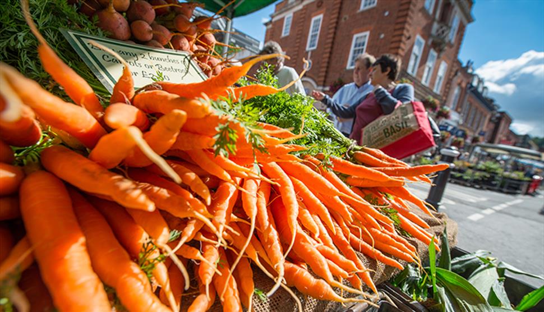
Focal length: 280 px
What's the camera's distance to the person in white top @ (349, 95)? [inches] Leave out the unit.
111.9
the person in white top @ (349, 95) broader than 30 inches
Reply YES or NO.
NO.
